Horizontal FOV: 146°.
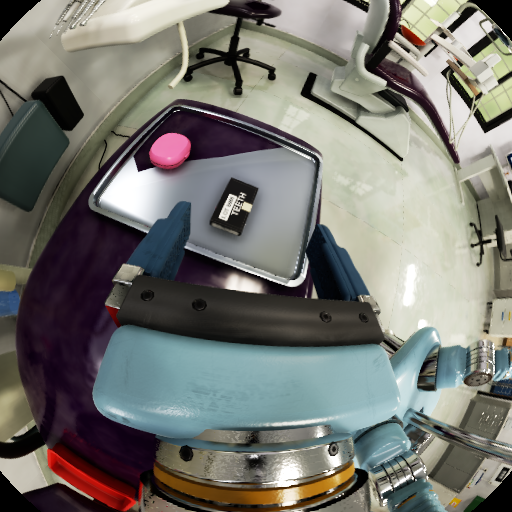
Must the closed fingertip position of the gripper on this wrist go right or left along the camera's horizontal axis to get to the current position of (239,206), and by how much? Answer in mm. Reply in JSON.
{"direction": "left", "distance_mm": 22}

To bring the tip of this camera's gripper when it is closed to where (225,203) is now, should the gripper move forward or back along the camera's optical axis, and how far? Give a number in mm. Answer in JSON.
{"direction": "forward", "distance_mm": 143}

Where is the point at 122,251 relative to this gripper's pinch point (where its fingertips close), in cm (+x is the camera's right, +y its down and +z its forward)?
(-19.1, 1.5, 9.6)

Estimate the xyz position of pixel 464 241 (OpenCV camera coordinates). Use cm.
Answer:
(229.2, -15.9, 135.7)

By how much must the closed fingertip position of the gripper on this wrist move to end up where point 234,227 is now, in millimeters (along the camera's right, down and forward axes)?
(-28, -19, 135)

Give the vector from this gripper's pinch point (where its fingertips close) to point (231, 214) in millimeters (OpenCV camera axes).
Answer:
(-34, -40, 140)

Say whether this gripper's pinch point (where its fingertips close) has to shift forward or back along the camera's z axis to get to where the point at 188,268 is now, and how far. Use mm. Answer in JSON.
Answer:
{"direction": "forward", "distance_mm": 118}

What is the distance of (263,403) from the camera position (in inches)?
1.56

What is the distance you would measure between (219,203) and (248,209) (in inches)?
1.78

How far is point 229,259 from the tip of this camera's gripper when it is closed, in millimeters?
127

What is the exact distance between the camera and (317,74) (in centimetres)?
113.1

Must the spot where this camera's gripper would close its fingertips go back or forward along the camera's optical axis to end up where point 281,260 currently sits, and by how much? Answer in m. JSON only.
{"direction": "forward", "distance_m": 0.157}

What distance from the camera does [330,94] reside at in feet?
3.379

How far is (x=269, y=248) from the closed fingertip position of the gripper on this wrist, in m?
0.160

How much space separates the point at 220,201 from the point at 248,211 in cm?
4.5

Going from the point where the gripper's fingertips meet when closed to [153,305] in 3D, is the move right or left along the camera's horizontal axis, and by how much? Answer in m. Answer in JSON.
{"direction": "left", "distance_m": 0.029}

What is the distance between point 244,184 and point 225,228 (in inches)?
3.36

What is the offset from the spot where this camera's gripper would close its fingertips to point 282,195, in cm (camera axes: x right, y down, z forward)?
(5.0, -8.7, 19.8)

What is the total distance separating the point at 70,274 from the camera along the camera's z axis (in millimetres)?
207

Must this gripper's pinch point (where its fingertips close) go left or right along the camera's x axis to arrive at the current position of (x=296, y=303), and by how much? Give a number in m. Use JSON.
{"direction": "right", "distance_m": 0.017}
